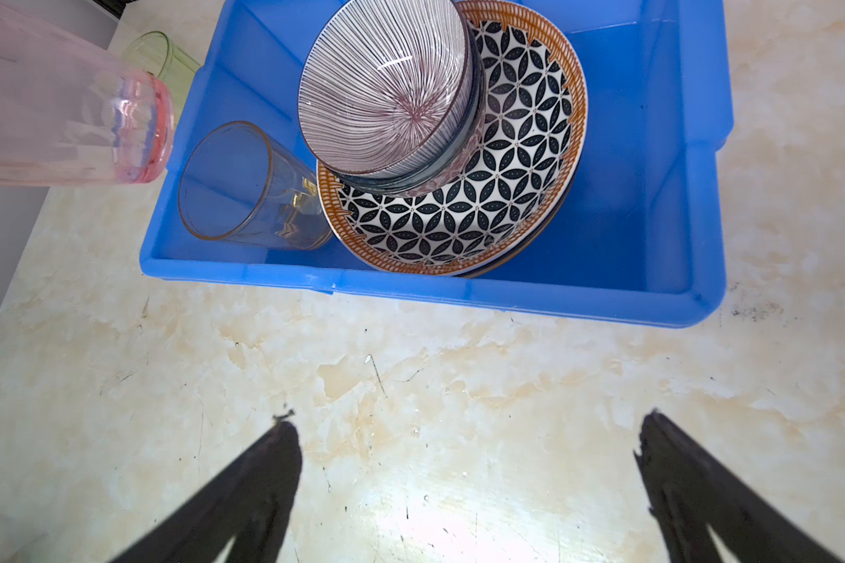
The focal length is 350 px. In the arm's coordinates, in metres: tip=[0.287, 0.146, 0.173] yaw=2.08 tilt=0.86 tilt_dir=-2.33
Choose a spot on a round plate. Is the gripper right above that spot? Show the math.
Round plate: at (447, 232)
Going straight down, the gripper lands at: (542, 395)
Error right in the image ≈ -0.056 m
Error up in the image ≈ 0.103 m
Image right, in the arm's axes = (cos(yaw), sin(yaw)) = (cos(2.08), sin(2.08)) = (-0.487, 0.873)
Image up, in the arm's axes = (-sin(yaw), cos(yaw)) = (-0.873, -0.487)
Move = error right × image right + error up × image up = -0.056 × (-0.487, 0.873) + 0.103 × (-0.873, -0.487) = (-0.063, -0.099) m
Goal = tip + move = (0.287, 0.146) + (-0.063, -0.099) = (0.224, 0.047) m
Length of the move = √((-0.063)² + (-0.099)²) = 0.117 m
Lined up (within 0.02 m)? 0.117 ≥ 0.02, so no
